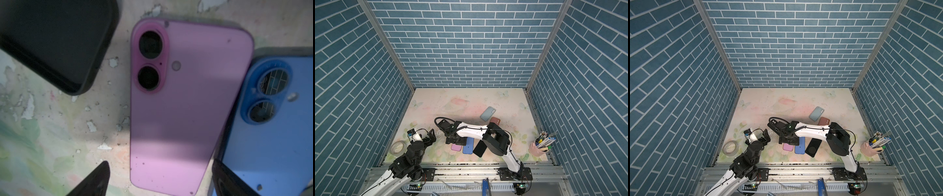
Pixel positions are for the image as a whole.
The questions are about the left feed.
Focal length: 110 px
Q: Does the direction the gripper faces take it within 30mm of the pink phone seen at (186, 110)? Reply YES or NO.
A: NO
